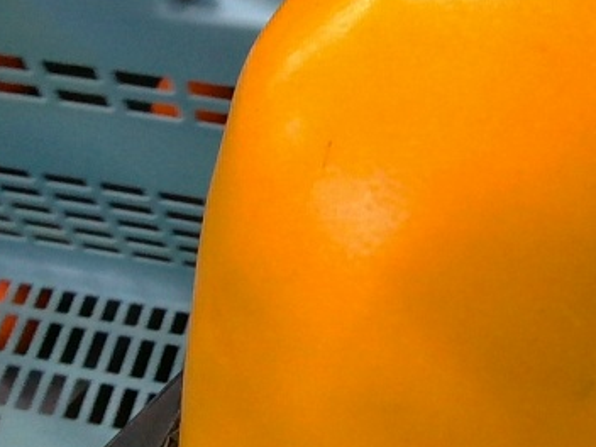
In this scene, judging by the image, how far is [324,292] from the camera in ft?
0.193

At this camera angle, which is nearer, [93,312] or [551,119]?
[551,119]

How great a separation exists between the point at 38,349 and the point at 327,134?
358 millimetres

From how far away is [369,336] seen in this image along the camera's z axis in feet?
0.187

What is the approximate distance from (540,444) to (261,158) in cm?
3.6

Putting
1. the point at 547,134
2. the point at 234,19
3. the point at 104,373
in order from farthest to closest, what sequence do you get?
the point at 104,373
the point at 234,19
the point at 547,134

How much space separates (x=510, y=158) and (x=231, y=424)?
35 mm

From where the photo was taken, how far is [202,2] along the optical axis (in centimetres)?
22.8

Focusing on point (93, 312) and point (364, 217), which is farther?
point (93, 312)

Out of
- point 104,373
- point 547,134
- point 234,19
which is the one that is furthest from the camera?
point 104,373

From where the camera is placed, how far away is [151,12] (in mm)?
233

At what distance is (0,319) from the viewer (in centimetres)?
39.2

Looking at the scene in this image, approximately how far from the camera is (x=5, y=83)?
0.284m

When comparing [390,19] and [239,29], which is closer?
[390,19]

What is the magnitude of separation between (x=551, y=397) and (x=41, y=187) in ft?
1.041

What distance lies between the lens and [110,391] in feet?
1.205

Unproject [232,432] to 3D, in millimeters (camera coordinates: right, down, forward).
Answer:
(-6, 20, 64)

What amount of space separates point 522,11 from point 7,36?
9.51 inches

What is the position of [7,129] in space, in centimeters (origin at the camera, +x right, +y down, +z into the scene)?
(-12.5, -4.1, 30.2)

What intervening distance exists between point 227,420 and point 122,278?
339 mm

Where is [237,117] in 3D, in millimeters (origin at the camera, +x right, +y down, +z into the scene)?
(-6, -11, 70)

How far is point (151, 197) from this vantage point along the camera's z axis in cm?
32.1

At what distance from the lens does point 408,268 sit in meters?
0.057
